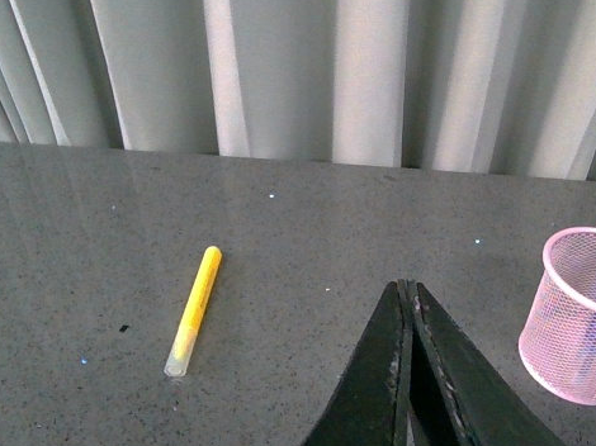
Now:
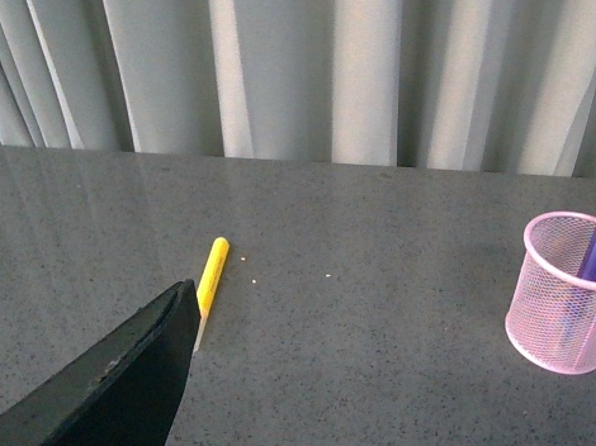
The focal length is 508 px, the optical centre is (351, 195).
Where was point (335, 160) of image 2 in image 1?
[336, 160]
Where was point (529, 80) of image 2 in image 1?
[543, 78]
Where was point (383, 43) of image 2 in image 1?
[389, 37]
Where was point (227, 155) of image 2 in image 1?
[222, 153]
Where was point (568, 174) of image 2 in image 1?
[583, 177]
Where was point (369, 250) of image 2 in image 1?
[372, 260]
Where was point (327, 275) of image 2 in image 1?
[327, 289]
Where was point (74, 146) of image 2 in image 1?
[59, 142]
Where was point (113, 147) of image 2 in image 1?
[101, 144]
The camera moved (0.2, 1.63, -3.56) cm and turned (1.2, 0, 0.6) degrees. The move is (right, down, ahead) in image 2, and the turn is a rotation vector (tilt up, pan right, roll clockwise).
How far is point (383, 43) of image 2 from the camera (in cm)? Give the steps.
In image 1: (389, 37)
Lens distortion: small
Corrected for the turn = (389, 37) rotated by (-1.2, 0, -0.6) degrees = (387, 48)
Shift in y = 48 - 43 = 5 px, too small to triangulate
Depth by eye ≈ 58.3 cm
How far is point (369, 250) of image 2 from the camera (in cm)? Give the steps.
In image 1: (372, 260)
Lens distortion: small
Corrected for the turn = (372, 260) rotated by (-1.2, 0, -0.6) degrees = (373, 271)
Shift in y = 271 - 250 = 21 px
Pixels from centre = 271 - 195 = 76 px
Depth = (focal length · move down - pixels from centre · move ahead) / shift = (508 · 1.63 - 76 · (-3.56)) / 21 = (828.04 - (-270.56)) / 21 = 1098.6 / 21 = 52.3 cm
